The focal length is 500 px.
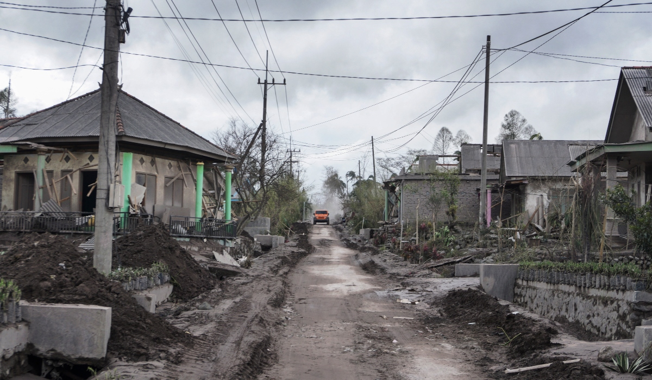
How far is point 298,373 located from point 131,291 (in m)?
4.26

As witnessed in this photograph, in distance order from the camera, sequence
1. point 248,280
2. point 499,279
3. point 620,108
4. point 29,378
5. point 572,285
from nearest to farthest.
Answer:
point 29,378, point 572,285, point 499,279, point 248,280, point 620,108

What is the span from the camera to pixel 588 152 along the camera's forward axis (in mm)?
14438

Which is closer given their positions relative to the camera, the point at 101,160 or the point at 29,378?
the point at 29,378

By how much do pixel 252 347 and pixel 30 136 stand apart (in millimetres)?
15667

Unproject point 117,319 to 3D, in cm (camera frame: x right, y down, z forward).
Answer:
(-292, 181, 704)

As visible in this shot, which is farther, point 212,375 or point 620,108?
point 620,108

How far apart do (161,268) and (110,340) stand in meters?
5.26

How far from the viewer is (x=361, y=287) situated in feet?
54.6

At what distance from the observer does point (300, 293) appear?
49.9ft

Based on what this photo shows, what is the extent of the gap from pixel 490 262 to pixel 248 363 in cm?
1250

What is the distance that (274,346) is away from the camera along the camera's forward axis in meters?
8.73

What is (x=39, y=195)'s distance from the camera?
19.5 metres

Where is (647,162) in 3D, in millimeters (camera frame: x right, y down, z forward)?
(11096, -946, 17344)

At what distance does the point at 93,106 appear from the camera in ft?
69.2

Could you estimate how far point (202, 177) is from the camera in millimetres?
22500

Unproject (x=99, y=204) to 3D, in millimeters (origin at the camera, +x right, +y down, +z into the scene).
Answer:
(-4455, 283, 9906)

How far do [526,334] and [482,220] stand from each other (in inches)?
582

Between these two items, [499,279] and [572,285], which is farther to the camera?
[499,279]

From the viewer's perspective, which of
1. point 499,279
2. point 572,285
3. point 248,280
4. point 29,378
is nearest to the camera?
point 29,378

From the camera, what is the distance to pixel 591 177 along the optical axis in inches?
450

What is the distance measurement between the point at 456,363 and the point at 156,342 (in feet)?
14.9

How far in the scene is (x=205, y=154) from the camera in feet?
72.7
